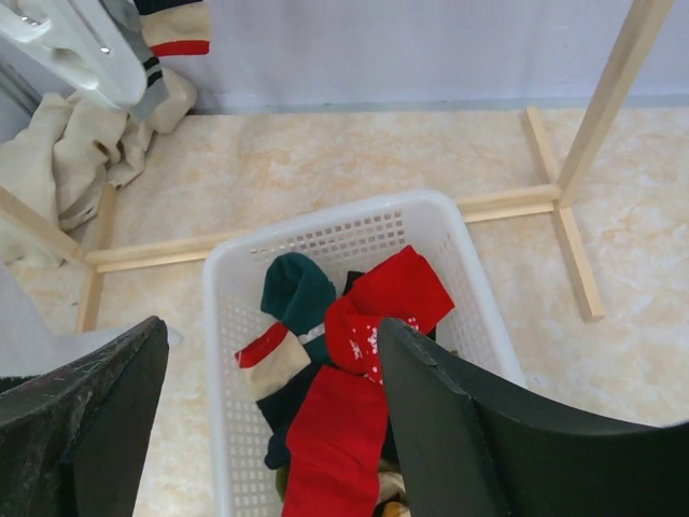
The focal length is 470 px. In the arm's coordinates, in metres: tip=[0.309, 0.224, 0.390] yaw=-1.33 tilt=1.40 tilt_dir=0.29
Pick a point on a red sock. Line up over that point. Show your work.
Red sock: pixel (335, 436)
Going straight down, the gripper lands at: (368, 448)
Offset right in the image ≈ -0.027 m
Offset up in the image ≈ 0.011 m
Image right, in the arm's axes = (cos(yaw), sin(yaw)) = (cos(-1.33), sin(-1.33)) = (0.238, -0.971)
Image up, in the arm's axes = (-sin(yaw), cos(yaw)) = (0.971, 0.238)
Move = offset right × image right + offset up × image up = -0.027 × (0.238, -0.971) + 0.011 × (0.971, 0.238) = (0.004, 0.029) m
New position = tip + move = (0.309, 0.224) + (0.004, 0.029) = (0.313, 0.253) m
Distance to move = √(0.004² + 0.029²) = 0.029 m
Lined up to begin with (within 0.02 m)? 0.029 ≥ 0.02, so no
